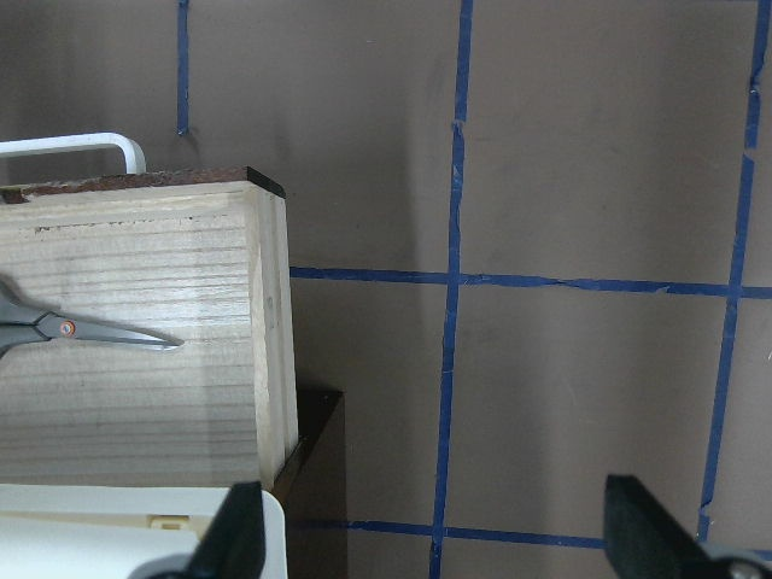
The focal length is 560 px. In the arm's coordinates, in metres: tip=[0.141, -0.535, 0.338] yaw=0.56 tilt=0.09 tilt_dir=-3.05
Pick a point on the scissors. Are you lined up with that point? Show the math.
Scissors: pixel (25, 325)
Where the gripper would land: (435, 327)
Gap right in the picture ≈ -0.293 m
Gap up in the picture ≈ 0.022 m
Picture right, in the arm's axes = (cos(yaw), sin(yaw)) = (cos(0.56), sin(0.56)) = (0.847, 0.531)
Picture up, in the arm's axes = (-sin(yaw), cos(yaw)) = (-0.531, 0.847)
Move = gap right × picture right + gap up × picture up = -0.293 × (0.847, 0.531) + 0.022 × (-0.531, 0.847) = (-0.260, -0.137) m
New position = tip + move = (0.141, -0.535) + (-0.260, -0.137) = (-0.119, -0.672) m
Length of the move = √((-0.260)² + (-0.137)²) = 0.294 m
Lined up (within 0.02 m)? 0.294 ≥ 0.02, so no
